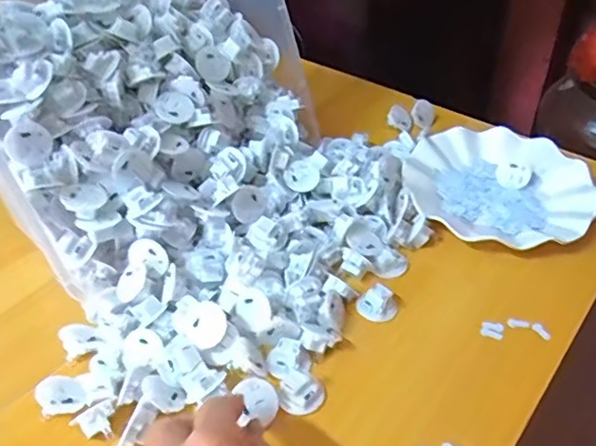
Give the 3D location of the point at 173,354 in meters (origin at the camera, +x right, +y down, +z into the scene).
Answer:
(-0.089, 0.095, 0.423)

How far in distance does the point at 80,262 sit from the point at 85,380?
0.091m

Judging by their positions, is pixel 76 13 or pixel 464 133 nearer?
pixel 76 13

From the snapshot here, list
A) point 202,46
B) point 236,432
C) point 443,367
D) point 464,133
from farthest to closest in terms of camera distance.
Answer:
point 464,133, point 202,46, point 443,367, point 236,432

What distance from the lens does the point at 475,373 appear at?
0.429m

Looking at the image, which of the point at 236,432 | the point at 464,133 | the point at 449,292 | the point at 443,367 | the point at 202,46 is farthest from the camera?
the point at 464,133

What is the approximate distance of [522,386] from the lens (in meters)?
0.422

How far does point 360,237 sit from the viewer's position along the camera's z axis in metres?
0.509

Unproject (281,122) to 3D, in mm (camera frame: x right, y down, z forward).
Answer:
(-15, -96, 563)

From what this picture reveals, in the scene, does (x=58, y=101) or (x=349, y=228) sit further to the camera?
(x=349, y=228)

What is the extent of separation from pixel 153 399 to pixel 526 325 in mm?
289

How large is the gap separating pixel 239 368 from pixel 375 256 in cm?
15.7

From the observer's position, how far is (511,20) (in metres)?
1.222

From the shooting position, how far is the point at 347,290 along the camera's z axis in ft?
1.541

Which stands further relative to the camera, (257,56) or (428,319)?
(257,56)

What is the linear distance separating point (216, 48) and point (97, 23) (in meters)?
0.107

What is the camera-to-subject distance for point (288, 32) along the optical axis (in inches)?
22.46

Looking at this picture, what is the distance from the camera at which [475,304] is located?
47.4 centimetres

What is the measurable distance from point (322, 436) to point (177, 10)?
40.8 cm

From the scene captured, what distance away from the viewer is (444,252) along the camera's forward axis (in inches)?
20.60

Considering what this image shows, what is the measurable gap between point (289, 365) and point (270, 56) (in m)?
0.311

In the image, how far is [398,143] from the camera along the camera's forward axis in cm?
62.1

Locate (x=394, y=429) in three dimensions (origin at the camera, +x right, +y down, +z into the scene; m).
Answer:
(0.066, 0.142, 0.398)
